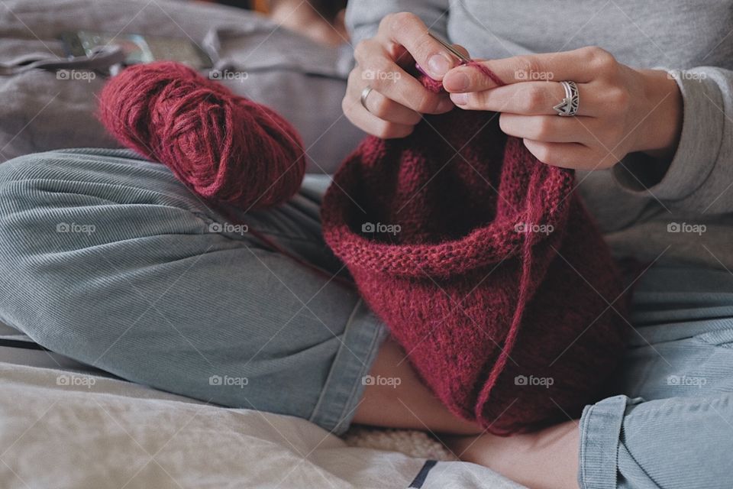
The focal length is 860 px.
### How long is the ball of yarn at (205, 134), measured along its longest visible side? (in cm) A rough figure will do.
Around 14 centimeters, longest side.

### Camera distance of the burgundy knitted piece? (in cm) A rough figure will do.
Depth: 53 centimeters.

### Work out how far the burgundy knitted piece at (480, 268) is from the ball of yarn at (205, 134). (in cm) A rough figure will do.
That's roughly 19 centimeters.

